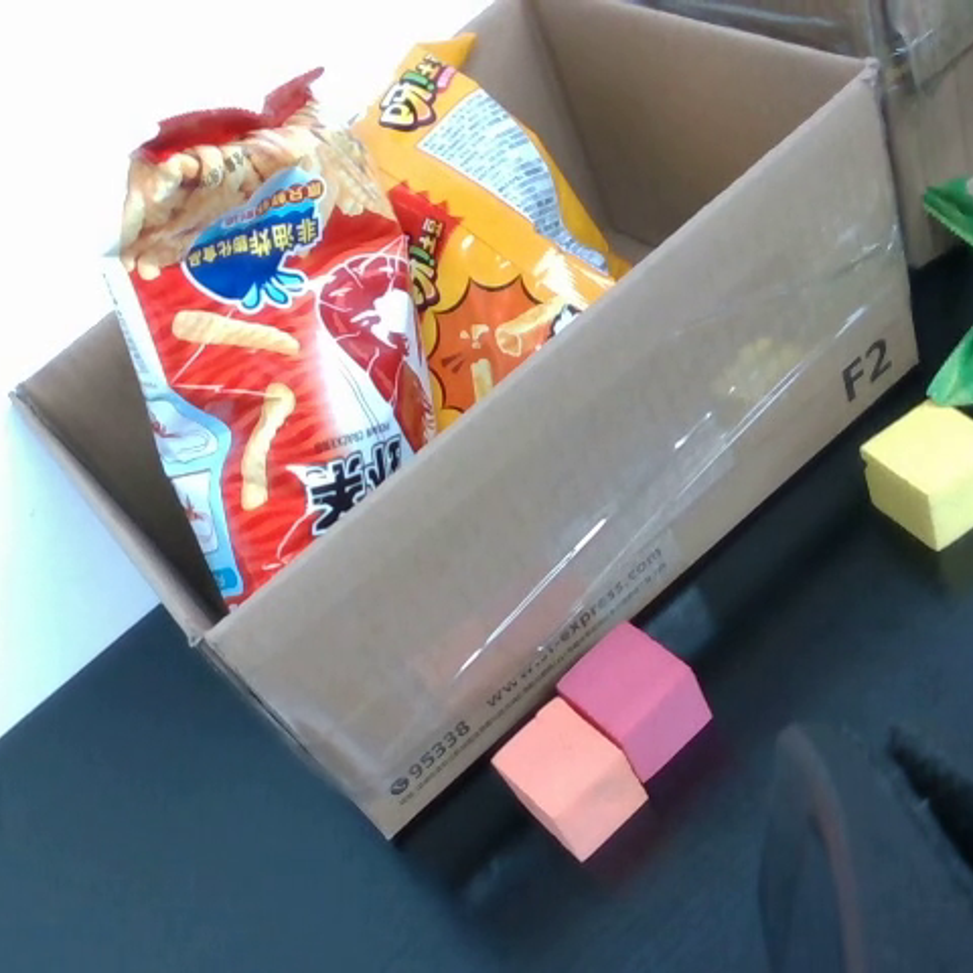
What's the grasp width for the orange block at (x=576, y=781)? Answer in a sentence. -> The width of the orange block at (x=576, y=781) is 5.0 centimeters.
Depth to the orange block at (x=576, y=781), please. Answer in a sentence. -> From the viewpoint of this photo, the orange block at (x=576, y=781) is 43.9 centimeters away.
